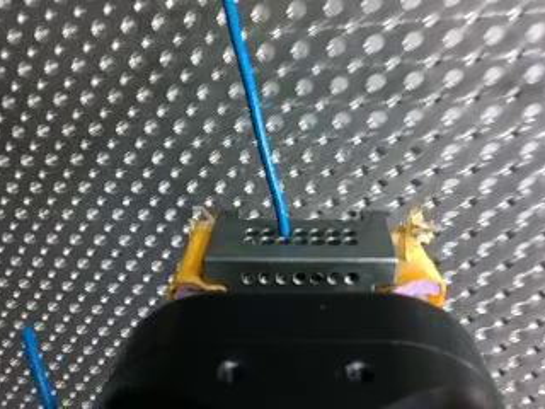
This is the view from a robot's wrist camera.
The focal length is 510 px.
Which object, point (494,108) or point (43,253), has more distance to the camera? Answer in JSON.
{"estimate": "point (43,253)"}
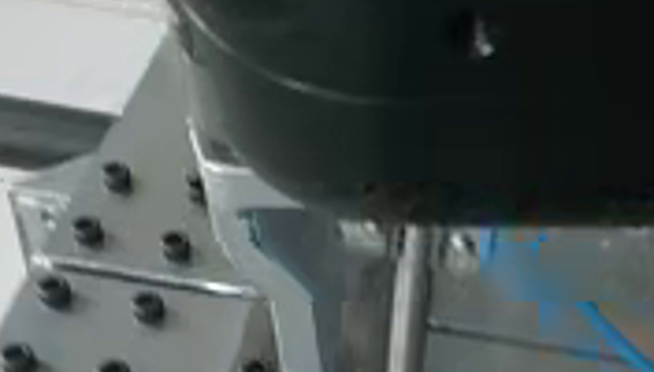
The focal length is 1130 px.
Which object, point (622,366) or point (61,57), has more distance to the camera? Answer in JSON.
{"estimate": "point (61,57)"}
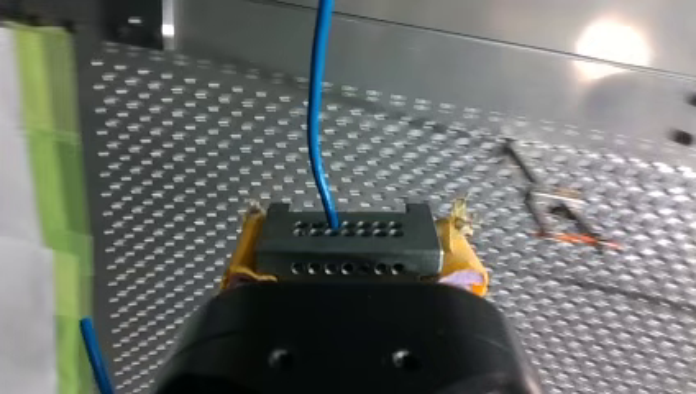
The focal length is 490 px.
Which object, point (370,183) or point (115,314), has more distance to the camera? Answer in JSON.
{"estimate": "point (115,314)"}
